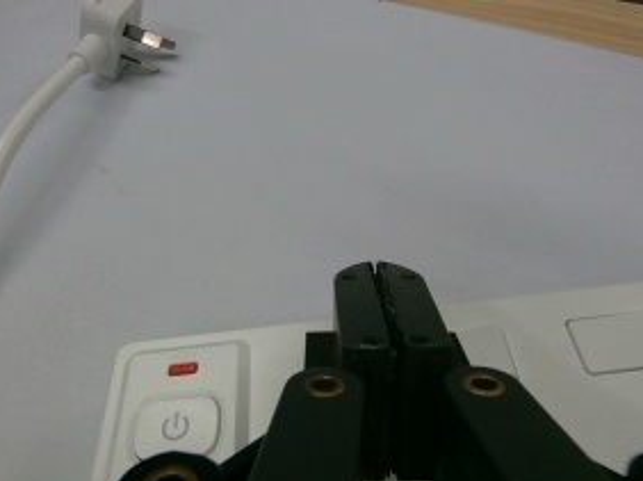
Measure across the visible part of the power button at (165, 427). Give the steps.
Physical size ≈ 1.8 cm
Edge pixels: (136, 430), (217, 422)
Apparent size = √((217 − 136)² + (430 − 422)²) = 81 px
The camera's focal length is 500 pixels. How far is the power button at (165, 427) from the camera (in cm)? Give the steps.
Distance = focal length × physical size ÷ apparent size = 500 × 1.8 ÷ 81 = 11.1 cm
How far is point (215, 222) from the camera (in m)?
0.18
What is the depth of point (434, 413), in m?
0.07
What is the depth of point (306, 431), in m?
0.06
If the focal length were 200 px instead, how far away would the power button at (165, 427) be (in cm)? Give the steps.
Distance = focal length × physical size ÷ apparent size = 200 × 1.8 ÷ 81 = 4.4 cm
